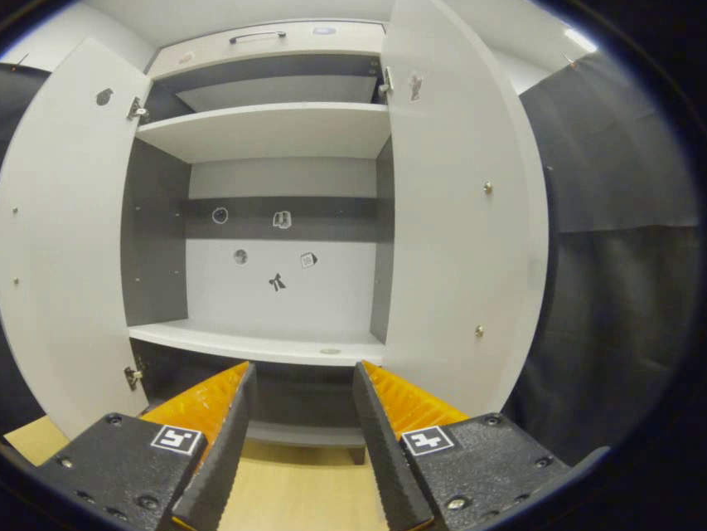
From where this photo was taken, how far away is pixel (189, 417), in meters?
~0.073 meters

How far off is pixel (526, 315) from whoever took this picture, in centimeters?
~8.0 centimeters

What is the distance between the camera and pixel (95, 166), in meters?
~0.163 meters

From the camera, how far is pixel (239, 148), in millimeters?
~331 millimeters

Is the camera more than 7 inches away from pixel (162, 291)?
yes

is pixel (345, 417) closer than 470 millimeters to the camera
yes

